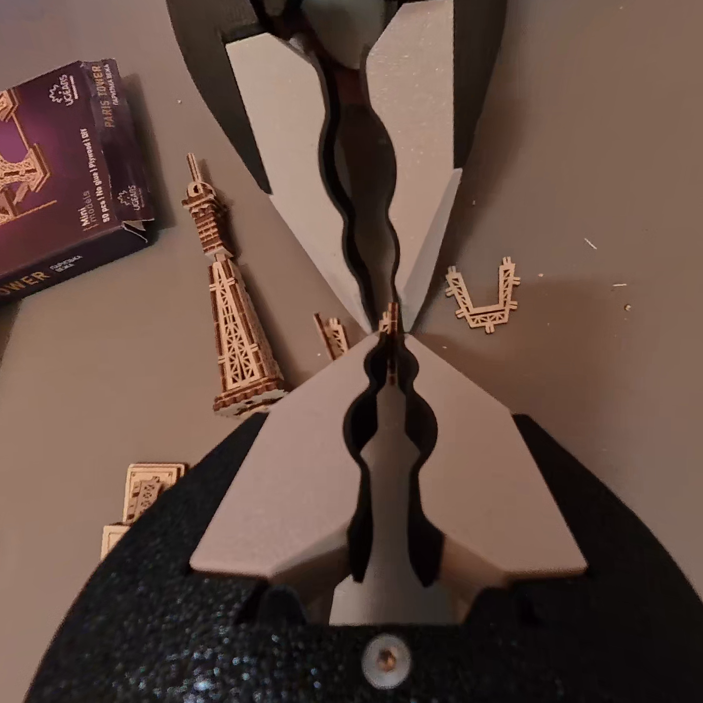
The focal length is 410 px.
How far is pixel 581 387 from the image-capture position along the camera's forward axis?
156mm

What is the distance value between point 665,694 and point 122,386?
0.209 m

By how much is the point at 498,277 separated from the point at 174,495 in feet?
0.481

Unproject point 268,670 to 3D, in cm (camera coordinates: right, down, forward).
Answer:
(-1.0, 3.9, 4.7)

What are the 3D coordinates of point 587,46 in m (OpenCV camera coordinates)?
(0.108, -0.137, 0.187)

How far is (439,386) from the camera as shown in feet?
0.341

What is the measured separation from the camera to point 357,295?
15.9 cm

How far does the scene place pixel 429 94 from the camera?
0.123 meters

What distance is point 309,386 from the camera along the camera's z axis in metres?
0.107

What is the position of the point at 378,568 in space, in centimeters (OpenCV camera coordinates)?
(1.1, 8.8, 15.7)

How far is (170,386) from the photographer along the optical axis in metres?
0.191

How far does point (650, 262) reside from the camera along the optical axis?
0.161 meters

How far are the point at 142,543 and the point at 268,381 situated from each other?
0.089m

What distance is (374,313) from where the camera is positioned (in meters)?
0.172

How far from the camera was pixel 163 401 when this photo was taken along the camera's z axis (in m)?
0.190

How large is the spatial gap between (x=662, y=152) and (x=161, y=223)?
0.748ft

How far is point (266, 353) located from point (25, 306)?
0.430 feet
